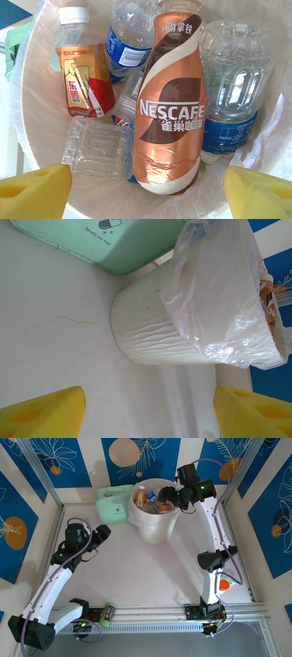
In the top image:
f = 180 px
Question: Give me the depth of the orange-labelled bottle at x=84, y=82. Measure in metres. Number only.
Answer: 0.213

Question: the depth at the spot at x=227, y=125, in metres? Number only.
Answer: 0.154

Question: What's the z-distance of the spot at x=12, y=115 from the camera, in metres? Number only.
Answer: 0.199

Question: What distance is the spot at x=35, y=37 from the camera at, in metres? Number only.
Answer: 0.202

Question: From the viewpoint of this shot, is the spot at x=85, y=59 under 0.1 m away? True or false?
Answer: false

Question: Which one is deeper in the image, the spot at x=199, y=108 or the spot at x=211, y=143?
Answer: spot at x=211, y=143

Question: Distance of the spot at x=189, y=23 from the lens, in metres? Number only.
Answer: 0.121

